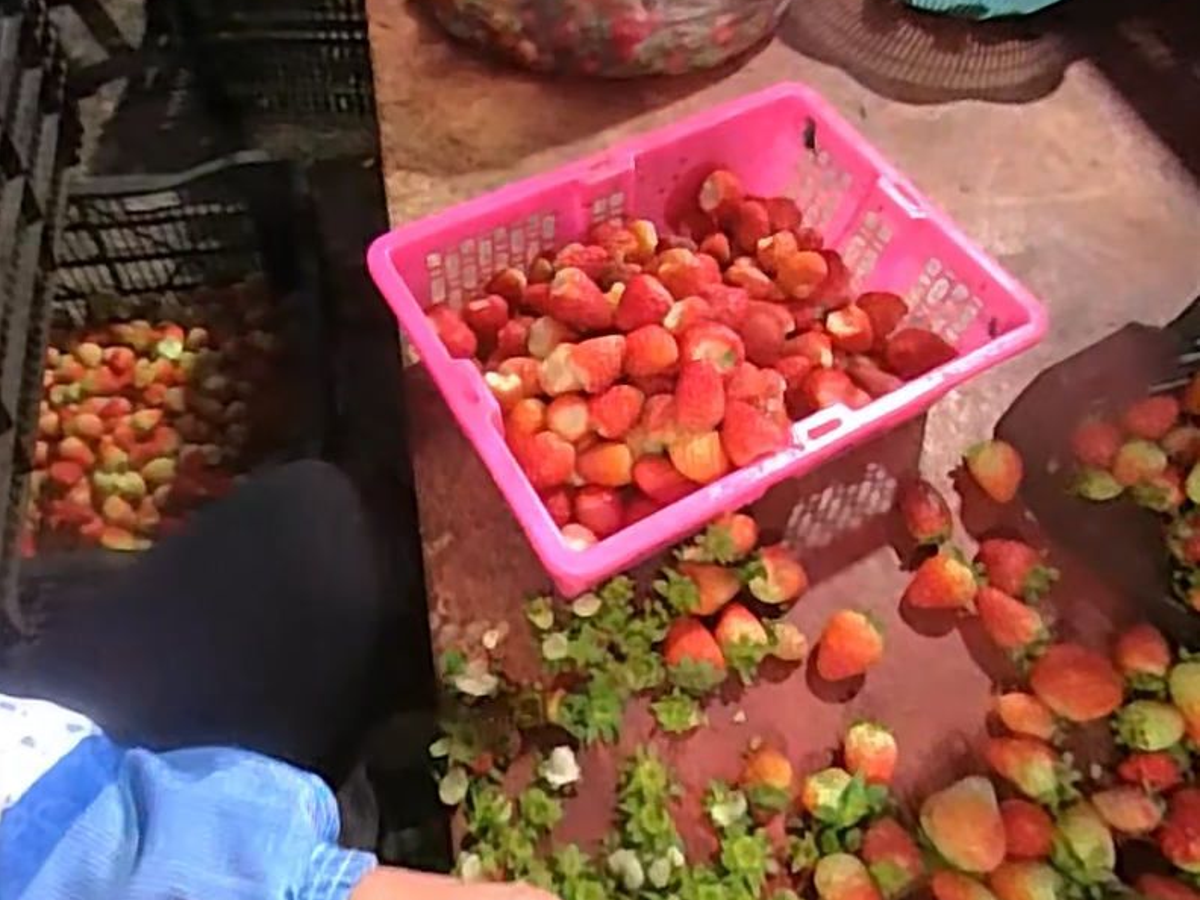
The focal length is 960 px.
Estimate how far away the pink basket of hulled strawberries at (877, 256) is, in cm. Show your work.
Edge pixels: (465, 439), (925, 196)
Actual span: about 27.3 cm
Span in pixels = sqrt((925 - 465)^2 + (439 - 196)^2) = 520 px
Distance from the camera = focal length * actual span / span in pixels = 960 * 27.3 / 520 = 50.4 cm
